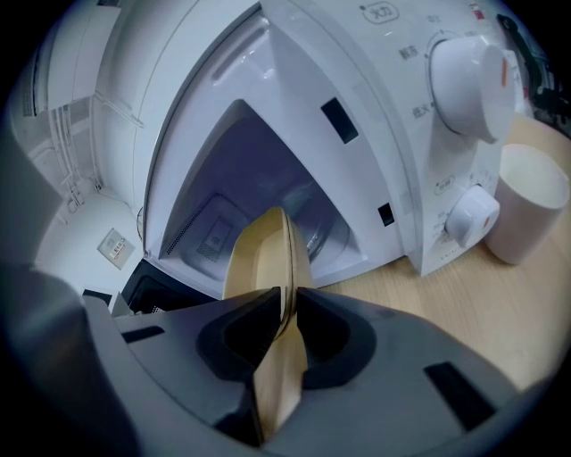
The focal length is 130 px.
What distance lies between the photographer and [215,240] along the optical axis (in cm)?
34.2

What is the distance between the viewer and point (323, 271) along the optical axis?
0.173m

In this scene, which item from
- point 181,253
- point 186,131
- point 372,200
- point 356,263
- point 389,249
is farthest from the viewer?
point 181,253

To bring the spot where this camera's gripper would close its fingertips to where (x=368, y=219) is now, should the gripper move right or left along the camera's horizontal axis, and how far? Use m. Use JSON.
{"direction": "right", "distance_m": 0.075}

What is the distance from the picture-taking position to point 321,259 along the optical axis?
0.601 ft

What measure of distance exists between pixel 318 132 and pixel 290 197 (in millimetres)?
316

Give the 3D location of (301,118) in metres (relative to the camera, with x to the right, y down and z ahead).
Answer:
(0.007, -0.058, 0.062)

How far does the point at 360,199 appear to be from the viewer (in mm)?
92

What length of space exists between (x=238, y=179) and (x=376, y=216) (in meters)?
0.367

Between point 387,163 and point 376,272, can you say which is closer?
point 387,163

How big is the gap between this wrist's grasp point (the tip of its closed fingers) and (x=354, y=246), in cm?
10.7

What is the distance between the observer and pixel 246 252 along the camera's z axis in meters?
0.212

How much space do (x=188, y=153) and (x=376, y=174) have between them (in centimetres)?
12.6

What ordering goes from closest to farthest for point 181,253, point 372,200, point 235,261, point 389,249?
point 372,200 → point 389,249 → point 235,261 → point 181,253

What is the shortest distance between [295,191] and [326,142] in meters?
0.305

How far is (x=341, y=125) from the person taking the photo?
6.2 centimetres

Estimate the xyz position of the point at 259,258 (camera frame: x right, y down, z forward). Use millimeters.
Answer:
(-44, 50, 203)

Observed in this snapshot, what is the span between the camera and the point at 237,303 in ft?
0.251

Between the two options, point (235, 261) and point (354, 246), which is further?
point (235, 261)

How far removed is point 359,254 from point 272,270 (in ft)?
0.368

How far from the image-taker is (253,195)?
0.407 meters

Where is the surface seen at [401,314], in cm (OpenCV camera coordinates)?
(6.2, 4.8, 5.2)

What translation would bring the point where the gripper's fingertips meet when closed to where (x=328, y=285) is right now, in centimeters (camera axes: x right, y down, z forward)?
(7.3, 4.2, 9.5)

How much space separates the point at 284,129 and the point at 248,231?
17.2cm

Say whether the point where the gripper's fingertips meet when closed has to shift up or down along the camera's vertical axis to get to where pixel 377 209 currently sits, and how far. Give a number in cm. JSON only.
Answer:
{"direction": "up", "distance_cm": 6.6}

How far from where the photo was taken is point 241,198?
1.355ft

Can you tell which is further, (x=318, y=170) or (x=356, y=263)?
(x=356, y=263)
